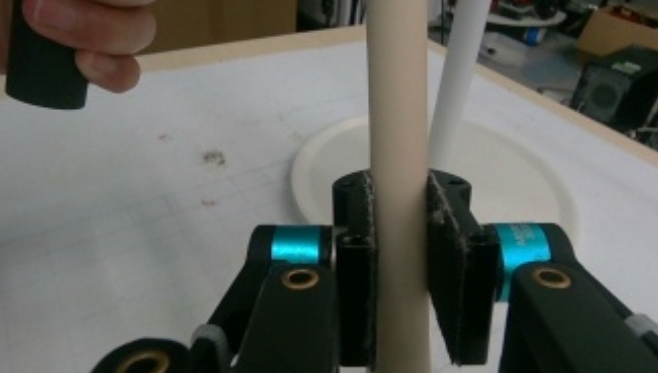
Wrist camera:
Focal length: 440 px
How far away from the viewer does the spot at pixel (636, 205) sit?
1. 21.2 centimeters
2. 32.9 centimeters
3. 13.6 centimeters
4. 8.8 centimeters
2.
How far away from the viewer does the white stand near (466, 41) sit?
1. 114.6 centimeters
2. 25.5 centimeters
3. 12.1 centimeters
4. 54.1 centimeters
2.
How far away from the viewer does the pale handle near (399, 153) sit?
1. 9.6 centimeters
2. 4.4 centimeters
1.
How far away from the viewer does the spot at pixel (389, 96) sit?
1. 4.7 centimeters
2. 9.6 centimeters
2.
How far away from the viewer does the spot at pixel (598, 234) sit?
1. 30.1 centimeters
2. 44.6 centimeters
1.
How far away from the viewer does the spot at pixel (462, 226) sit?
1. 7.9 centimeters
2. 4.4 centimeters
1.
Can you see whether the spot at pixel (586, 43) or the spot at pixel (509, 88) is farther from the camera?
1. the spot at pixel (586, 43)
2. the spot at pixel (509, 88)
1.
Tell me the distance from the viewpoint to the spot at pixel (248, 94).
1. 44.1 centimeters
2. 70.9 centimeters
1.
